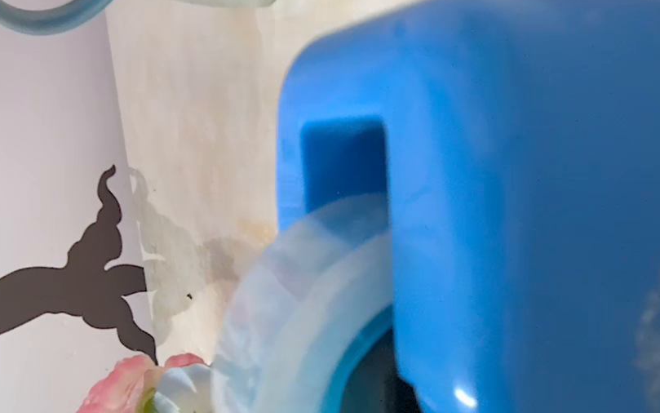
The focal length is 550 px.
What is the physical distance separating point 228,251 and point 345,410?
241 millimetres

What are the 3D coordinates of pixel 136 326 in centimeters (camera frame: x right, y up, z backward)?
(-22.3, -13.4, -65.8)

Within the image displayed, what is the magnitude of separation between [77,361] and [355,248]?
0.66 m

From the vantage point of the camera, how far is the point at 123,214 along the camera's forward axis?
637 millimetres

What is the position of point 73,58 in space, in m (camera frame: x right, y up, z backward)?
(-0.251, 0.131, -0.605)

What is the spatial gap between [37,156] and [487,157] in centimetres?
63.2

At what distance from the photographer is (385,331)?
0.07 m

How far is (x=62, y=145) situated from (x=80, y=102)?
4.5 centimetres

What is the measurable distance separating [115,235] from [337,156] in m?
0.61

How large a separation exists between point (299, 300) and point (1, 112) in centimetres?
61.6

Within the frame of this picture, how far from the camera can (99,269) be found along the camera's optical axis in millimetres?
635

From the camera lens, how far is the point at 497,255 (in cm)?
5.0

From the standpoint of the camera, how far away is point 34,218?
1.989 feet

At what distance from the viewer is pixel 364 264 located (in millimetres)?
63

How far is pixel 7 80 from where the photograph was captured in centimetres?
58.7

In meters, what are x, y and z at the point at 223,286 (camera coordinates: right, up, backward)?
(-0.059, -0.044, -0.320)

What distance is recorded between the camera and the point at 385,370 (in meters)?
0.07

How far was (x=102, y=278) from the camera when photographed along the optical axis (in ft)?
2.09
